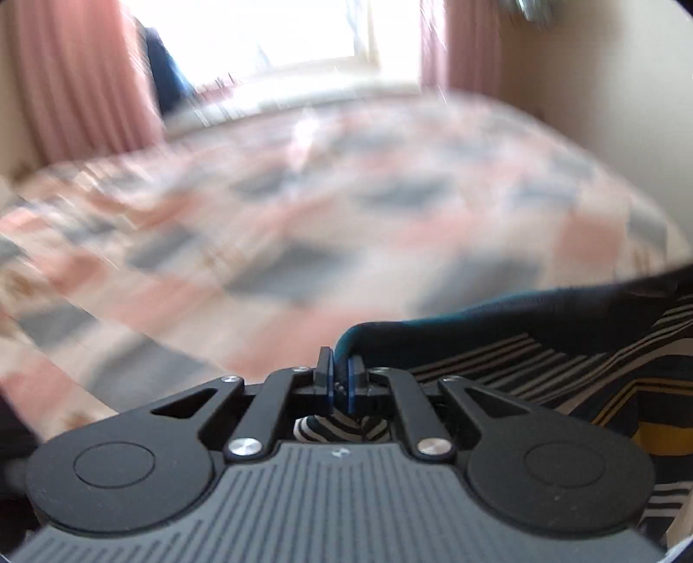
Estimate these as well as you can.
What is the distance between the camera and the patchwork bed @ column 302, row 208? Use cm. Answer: It's 59 centimetres away.
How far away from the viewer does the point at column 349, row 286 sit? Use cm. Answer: 46 centimetres, roughly.
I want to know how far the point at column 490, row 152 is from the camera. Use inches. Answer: Approximately 28 inches.
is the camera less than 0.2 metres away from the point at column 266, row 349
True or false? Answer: false
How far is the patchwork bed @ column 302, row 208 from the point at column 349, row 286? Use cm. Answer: Around 21 centimetres, point to point.
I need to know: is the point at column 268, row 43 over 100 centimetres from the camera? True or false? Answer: true
